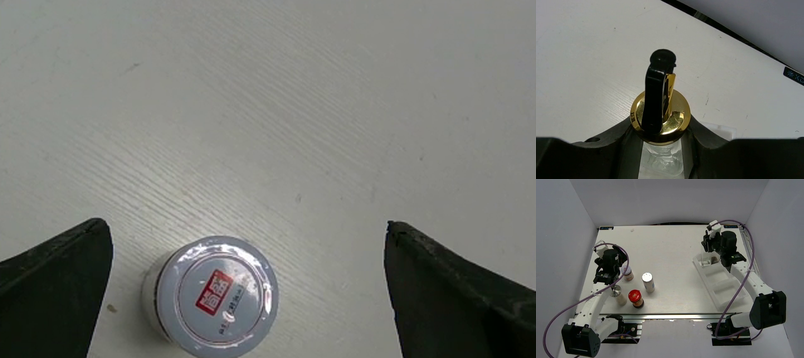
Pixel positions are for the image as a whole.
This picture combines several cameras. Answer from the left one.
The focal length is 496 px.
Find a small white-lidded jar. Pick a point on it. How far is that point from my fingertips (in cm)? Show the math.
Where the fingertips would meet: at (245, 230), depth: about 14.9 cm
Small white-lidded jar: at (213, 296), depth: about 24.3 cm
Ahead = object depth - fingertip depth = 24.3 - 14.9 = 9.4 cm
Right of the fingertips: about -1.9 cm
Down from the fingertips: about 4.3 cm
Distance = sqrt(ahead^2 + right^2 + down^2) = sqrt(9.4^2 + (-1.9)^2 + 4.3^2) = 10.5 cm
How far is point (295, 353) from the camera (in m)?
0.35
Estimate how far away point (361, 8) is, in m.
0.43
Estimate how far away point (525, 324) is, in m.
0.07
